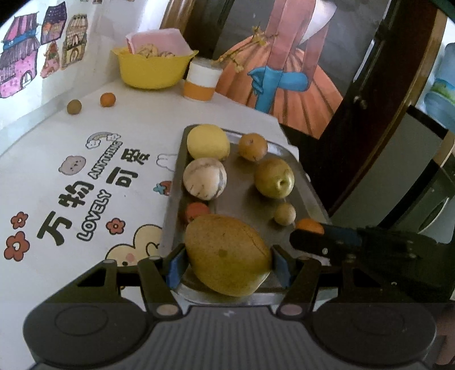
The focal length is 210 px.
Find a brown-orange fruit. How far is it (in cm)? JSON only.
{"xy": [252, 147], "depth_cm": 31.6}
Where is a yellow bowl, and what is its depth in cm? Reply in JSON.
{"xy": [152, 68], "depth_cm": 37.6}
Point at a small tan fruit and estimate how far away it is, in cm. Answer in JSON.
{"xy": [284, 213], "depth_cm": 23.7}
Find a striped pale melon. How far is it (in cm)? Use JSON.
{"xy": [205, 178], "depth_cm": 21.3}
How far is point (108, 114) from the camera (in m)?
0.309
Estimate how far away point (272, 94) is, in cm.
79.5
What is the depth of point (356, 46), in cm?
60.8
